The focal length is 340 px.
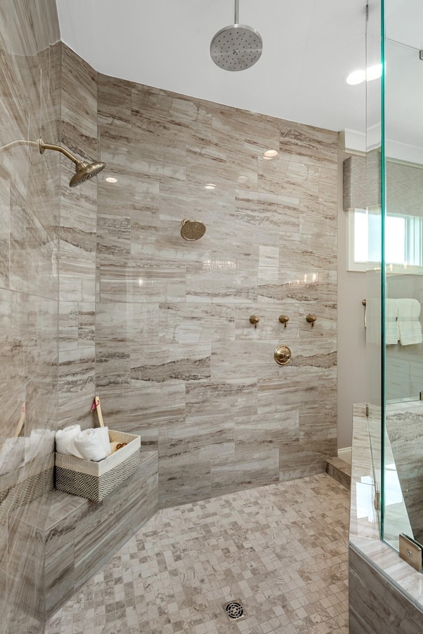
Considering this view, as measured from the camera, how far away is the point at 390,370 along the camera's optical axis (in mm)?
970

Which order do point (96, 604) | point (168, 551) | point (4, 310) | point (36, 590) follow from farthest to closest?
point (168, 551), point (96, 604), point (36, 590), point (4, 310)

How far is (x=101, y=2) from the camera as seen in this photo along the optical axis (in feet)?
4.76

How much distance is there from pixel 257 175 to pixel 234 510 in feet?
7.00

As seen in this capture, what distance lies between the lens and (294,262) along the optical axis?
93.1 inches

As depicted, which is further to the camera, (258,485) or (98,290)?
(258,485)

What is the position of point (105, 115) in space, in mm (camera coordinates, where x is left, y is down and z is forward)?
(598, -1134, 1889)

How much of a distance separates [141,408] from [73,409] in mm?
396

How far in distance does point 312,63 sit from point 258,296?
4.33ft

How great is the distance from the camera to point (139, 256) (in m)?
1.97

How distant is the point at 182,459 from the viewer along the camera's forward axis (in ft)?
6.81

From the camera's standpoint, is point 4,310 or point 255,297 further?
point 255,297

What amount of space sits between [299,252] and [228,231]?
560 mm

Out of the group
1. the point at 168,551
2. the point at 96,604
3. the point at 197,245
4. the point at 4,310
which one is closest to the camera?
the point at 4,310

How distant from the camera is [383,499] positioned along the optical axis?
1.02 m

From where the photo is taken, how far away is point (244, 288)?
222 cm

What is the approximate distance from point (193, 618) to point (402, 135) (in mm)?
1837

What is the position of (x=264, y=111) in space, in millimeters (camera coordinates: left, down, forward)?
(-350, -1372, 2232)

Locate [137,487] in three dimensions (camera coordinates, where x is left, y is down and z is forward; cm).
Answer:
(39, 90, 178)

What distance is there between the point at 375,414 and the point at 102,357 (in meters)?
1.40

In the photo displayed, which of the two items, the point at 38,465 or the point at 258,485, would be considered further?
the point at 258,485

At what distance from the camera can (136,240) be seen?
77.2 inches

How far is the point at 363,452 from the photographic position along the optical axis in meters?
1.74
